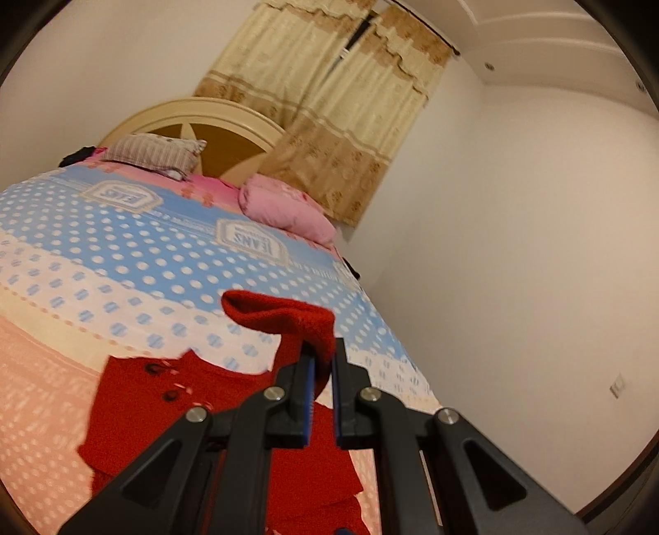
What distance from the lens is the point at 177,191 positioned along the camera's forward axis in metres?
0.971

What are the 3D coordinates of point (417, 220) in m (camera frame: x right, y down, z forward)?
(0.816, -0.518, 1.994)

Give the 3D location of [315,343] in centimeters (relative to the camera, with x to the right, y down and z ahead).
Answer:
(-0.2, 2.5, 9.7)

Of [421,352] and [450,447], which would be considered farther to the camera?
[421,352]

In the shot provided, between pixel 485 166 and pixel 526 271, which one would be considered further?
pixel 485 166

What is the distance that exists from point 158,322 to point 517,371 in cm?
148.3

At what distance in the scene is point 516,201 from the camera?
115.7cm

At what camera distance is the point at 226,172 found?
1.463 metres

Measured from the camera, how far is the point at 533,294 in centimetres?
98.0

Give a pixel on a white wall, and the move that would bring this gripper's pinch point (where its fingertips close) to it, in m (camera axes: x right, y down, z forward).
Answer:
(515, 268), offset (1.093, -0.109, 0.985)

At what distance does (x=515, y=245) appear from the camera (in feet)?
3.719

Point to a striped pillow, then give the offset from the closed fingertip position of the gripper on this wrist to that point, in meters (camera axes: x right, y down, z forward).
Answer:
(156,154), offset (-0.916, -0.737, 0.919)

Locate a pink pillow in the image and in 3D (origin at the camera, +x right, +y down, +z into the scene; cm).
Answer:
(288, 210), at (-17.0, -36.7, 125.6)

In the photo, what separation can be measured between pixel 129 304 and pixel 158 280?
0.364 feet

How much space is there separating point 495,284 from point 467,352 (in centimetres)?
43.5

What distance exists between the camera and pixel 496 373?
3.488 feet

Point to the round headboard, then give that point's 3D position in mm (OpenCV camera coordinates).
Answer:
[218,132], at (-658, -954, 1313)

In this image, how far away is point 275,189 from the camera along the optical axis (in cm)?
141.9

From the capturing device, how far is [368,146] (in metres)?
1.617

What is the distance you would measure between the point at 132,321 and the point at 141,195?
69.0 cm

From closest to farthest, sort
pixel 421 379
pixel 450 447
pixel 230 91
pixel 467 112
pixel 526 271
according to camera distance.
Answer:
1. pixel 450 447
2. pixel 421 379
3. pixel 526 271
4. pixel 230 91
5. pixel 467 112
